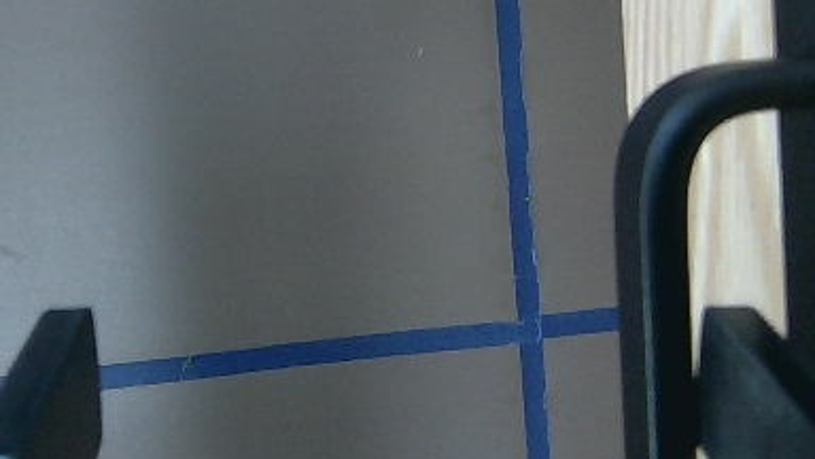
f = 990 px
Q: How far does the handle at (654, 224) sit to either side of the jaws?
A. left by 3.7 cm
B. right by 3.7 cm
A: B. right by 3.7 cm
